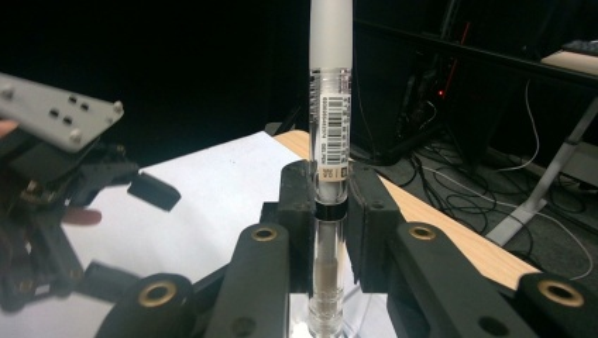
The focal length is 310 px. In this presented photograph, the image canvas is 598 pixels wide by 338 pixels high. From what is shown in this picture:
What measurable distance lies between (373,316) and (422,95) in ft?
5.62

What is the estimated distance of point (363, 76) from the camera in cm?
153.2

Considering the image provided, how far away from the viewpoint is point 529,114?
5.247 feet

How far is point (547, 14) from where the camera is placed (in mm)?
1241

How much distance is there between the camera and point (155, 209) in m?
0.40

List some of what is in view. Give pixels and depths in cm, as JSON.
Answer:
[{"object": "frosted white cap", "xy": [330, 34], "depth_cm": 8.1}]

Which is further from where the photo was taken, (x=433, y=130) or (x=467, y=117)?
(x=433, y=130)

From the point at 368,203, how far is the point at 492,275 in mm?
383

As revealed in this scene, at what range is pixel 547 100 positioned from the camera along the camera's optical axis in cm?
153.5

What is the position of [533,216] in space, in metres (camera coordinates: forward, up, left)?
(1.383, -0.213, -1.076)

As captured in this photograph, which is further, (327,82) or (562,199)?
(562,199)

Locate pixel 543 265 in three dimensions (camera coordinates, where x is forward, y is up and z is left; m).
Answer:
(1.160, -0.368, -0.941)

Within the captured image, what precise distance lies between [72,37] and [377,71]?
4.032ft

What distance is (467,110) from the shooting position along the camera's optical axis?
1.63 meters

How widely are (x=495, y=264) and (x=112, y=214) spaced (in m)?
0.49

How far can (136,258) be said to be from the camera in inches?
13.29

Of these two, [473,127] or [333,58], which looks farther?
[473,127]

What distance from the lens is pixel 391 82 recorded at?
4.800ft
